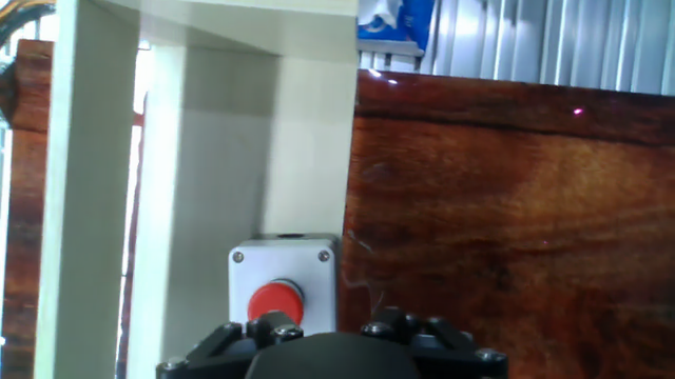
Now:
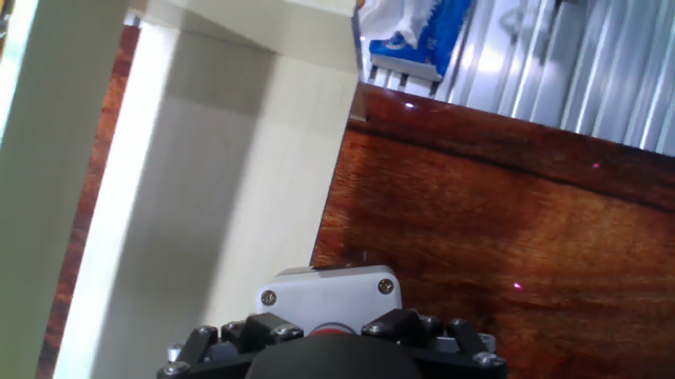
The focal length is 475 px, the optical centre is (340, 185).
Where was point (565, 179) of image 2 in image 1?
[552, 130]
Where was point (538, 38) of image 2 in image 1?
[506, 1]
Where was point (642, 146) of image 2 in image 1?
[618, 88]
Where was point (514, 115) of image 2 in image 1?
[495, 77]
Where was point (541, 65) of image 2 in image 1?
[513, 27]
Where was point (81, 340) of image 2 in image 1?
[143, 346]
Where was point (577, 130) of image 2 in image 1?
[556, 82]
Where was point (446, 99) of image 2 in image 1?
[431, 72]
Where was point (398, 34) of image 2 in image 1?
[376, 17]
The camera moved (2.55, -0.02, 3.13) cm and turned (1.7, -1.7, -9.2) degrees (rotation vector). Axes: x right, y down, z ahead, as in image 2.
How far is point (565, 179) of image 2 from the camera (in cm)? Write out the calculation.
In image 1: (552, 130)
Lens distortion: small
With the camera's turn undone = (552, 130) rotated by (-1.7, 1.7, 9.2) degrees = (574, 180)
Parallax in x = 574 - 565 = 9 px, too small to triangulate
Depth by eye ~ 58.7 cm
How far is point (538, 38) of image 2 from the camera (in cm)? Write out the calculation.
In image 1: (506, 1)
Lens distortion: small
With the camera's turn undone = (506, 1) rotated by (-1.7, 1.7, 9.2) degrees = (546, 45)
Parallax in x = 546 - 538 = 8 px, too small to triangulate
Depth by eye ~ 59.2 cm
